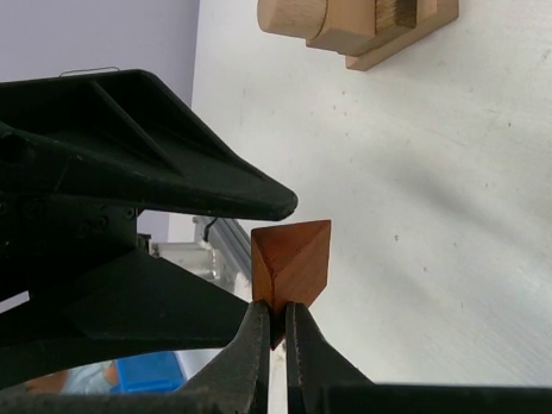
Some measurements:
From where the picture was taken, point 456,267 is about 0.24 meters away.
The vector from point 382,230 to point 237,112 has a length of 0.34 meters.
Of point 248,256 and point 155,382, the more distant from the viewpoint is point 155,382.
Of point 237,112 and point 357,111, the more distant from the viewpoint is point 237,112.
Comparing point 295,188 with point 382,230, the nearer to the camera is point 382,230.
